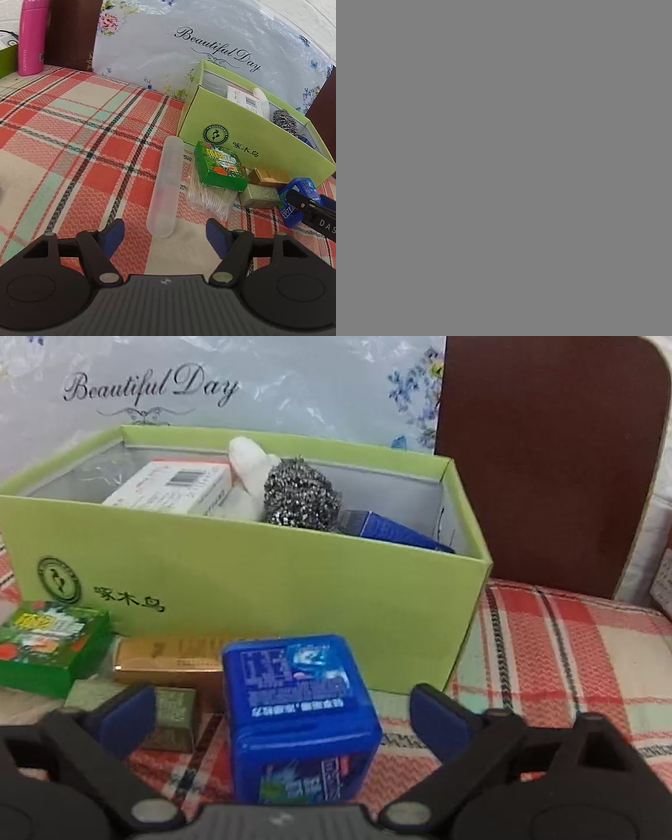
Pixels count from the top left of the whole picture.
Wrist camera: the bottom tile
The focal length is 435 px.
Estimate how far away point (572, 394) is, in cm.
25.3
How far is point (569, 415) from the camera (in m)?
0.26
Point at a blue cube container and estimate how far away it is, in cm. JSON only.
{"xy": [300, 717], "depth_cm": 14.4}
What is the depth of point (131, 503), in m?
0.26
